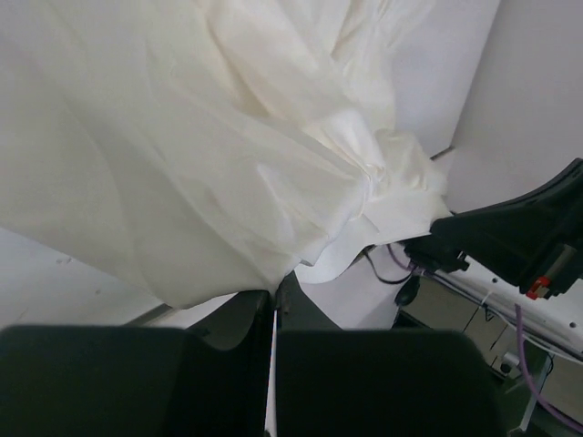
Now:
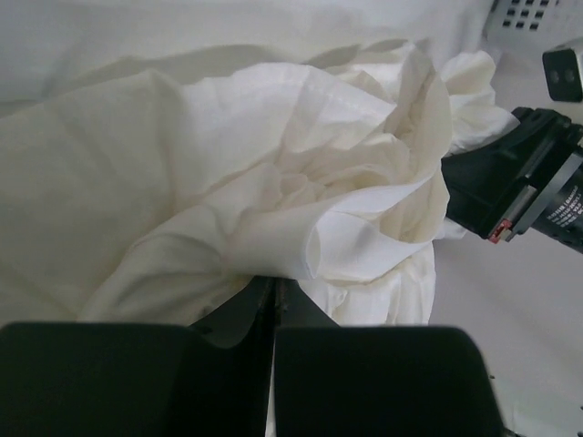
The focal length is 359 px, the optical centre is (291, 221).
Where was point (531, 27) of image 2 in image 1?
out of view
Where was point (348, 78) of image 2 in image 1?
out of view
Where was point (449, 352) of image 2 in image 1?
on the gripper
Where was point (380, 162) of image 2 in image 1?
out of view
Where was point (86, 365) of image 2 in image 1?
on the gripper
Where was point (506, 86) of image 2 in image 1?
out of view
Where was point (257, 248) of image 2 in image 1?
out of view
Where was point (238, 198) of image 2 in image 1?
out of view
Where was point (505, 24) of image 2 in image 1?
out of view
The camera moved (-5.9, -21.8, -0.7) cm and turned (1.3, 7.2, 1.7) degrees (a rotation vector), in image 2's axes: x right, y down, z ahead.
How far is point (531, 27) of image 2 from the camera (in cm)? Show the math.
Match in image 1: out of view, so can't triangulate
Depth by eye ≈ 35.2 cm
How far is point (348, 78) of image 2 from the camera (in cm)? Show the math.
Match in image 1: out of view, so can't triangulate
Depth by eye ≈ 18.5 cm
